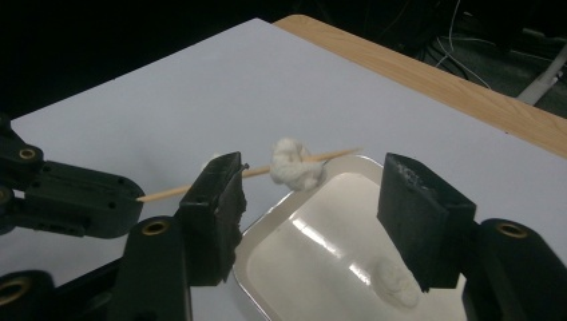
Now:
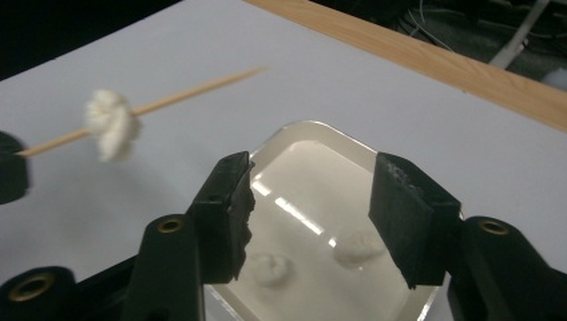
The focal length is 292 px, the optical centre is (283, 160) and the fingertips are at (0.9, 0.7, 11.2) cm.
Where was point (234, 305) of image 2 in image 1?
out of view
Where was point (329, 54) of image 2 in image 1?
[370, 87]
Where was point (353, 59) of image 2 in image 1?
[393, 94]
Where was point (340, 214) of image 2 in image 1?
[371, 242]
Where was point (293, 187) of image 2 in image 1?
[329, 218]
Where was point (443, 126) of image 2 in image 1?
[485, 167]
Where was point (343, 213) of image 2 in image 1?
[374, 240]
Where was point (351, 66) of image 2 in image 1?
[391, 100]
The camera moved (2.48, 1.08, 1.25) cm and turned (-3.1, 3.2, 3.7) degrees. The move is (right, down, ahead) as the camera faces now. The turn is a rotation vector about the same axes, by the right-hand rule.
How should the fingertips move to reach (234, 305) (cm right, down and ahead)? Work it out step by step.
Same point in image 1: out of view, so can't triangulate
Depth by eye ≈ 17.1 cm
Right of the camera = (x − centre x) × depth / focal length = (234 − 283) × 17.1 / 292 = -2.9 cm
Down from the camera = (y − centre y) × depth / focal length = (305 − 160) × 17.1 / 292 = 8.5 cm
Offset = (right, down, depth) − fingertips = (-2.9, 8.5, 17.1) − (0.9, 0.7, 11.2) = (-3.8, 7.8, 5.9) cm
Would the fingertips close on that exact spot? no
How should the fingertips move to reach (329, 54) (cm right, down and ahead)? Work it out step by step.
Same point in image 1: (370, 87)
Lens distortion: small
Without the rotation = (370, 87) rotated by (3.1, -3.2, -3.7) degrees = (348, 66)
Parallax in x = 348 − 329 = 19 px
Pixels from centre = 348 − 283 = 65 px
Depth = (focal length × move right − pixels from centre × move ahead) / parallax = (292 × 2.48 − 65 × 1.25) / 19 = (724.16 − 81.25) / 19 = 642.91 / 19 = 33.8 cm
Right of the camera ≈ 5.4 cm
Down from the camera ≈ -12.4 cm
Offset = (right, down, depth) − fingertips = (5.4, -12.4, 33.8) − (0.9, 0.7, 11.2) = (4.5, -13.1, 22.6) cm
Would the fingertips close on that exact spot? no
